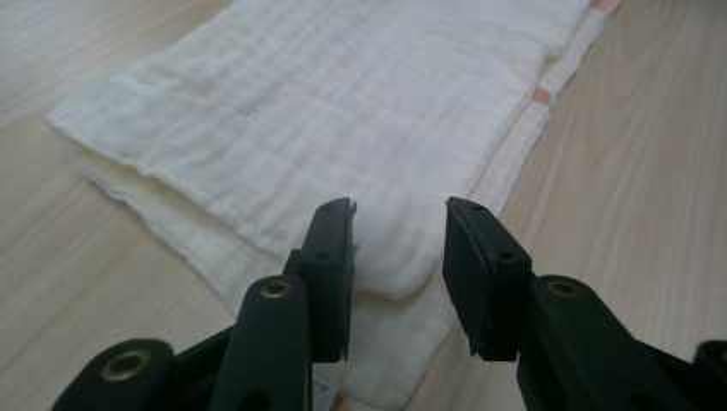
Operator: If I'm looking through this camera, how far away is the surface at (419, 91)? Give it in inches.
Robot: 6.5 inches
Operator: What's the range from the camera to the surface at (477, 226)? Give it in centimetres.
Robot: 8.3 centimetres
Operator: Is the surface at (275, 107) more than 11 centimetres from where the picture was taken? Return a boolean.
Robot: true
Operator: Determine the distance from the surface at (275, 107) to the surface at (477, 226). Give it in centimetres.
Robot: 10.3 centimetres
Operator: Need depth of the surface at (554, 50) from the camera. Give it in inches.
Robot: 7.5 inches
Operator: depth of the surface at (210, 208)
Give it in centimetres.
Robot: 12.6 centimetres
